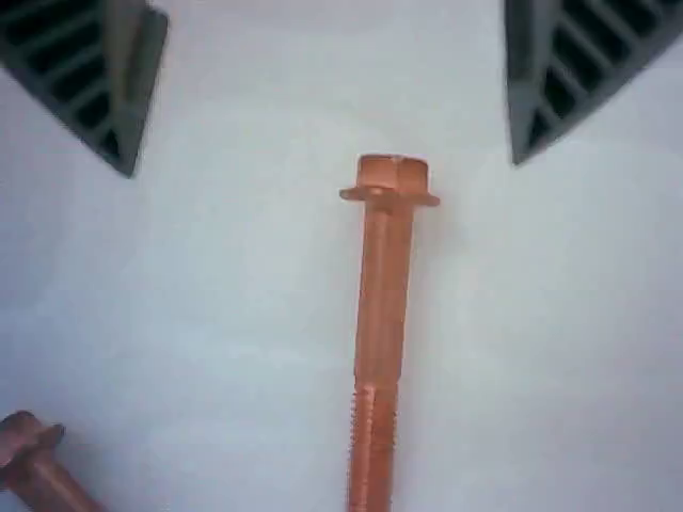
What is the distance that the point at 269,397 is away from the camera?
9.59 inches

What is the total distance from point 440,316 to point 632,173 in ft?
0.391

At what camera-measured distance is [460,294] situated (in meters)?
0.244

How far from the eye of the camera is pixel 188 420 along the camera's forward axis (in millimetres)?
243

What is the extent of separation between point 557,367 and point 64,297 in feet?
0.819

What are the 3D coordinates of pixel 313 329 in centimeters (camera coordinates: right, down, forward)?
(-1.4, 3.7, 24.1)

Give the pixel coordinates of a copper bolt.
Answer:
(384,321)

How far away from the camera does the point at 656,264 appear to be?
24.7 centimetres

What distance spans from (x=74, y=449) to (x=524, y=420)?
22.9 centimetres

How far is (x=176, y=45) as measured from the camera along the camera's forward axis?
22.7 centimetres

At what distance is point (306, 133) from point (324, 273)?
6.9 centimetres

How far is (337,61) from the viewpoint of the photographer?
9.08 inches

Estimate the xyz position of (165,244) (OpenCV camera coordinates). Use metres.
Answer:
(-0.085, -0.005, 0.235)

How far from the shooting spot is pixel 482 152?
0.237 meters

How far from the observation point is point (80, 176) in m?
0.231
